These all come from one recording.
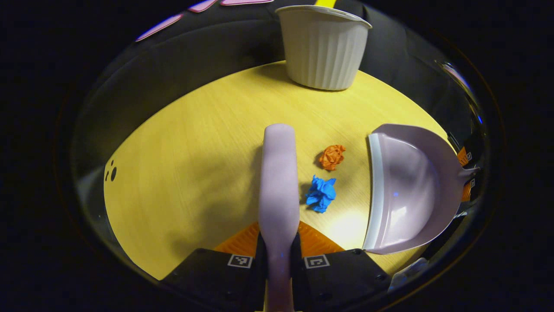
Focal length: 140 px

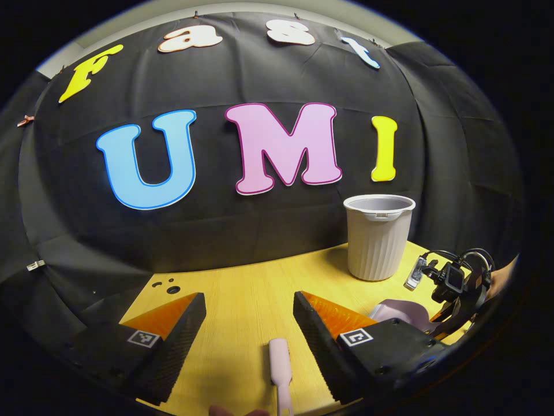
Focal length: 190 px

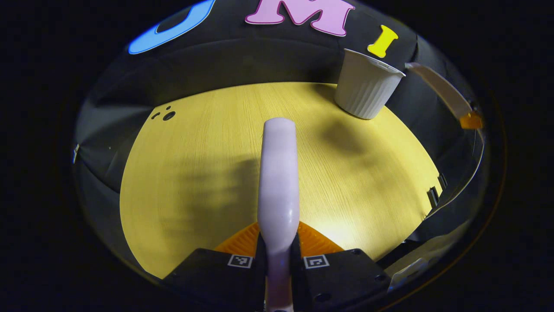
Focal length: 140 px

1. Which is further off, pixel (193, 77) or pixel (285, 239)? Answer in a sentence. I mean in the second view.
Of pixel (193, 77) and pixel (285, 239), the camera is farther from pixel (285, 239).
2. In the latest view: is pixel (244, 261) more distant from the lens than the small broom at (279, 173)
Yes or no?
no
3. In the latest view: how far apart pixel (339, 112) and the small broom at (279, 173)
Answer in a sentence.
The small broom at (279, 173) lies at a distance from pixel (339, 112) of about 36.8 centimeters.
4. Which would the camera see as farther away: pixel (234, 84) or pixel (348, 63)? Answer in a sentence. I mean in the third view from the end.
Ranking pixel (234, 84) and pixel (348, 63) by depth, the farther comes out as pixel (234, 84).
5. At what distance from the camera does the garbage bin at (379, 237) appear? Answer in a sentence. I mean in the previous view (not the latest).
The camera depth at the garbage bin at (379, 237) is 41.0 centimeters.
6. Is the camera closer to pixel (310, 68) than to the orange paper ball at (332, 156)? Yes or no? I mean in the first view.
no
